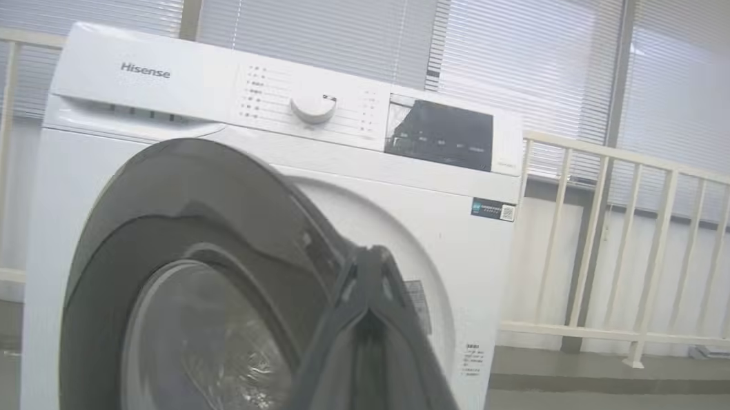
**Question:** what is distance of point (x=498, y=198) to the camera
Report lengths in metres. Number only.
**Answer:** 0.45

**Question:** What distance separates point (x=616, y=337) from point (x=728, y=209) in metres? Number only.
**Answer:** 0.79

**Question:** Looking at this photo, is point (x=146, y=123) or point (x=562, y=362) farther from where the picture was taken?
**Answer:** point (x=562, y=362)

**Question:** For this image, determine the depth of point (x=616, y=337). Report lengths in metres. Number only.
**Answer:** 1.42

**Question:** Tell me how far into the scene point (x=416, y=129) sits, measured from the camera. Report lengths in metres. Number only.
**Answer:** 0.44

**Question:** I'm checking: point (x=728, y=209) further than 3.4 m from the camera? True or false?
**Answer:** False.

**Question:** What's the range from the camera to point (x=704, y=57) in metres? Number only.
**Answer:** 1.44

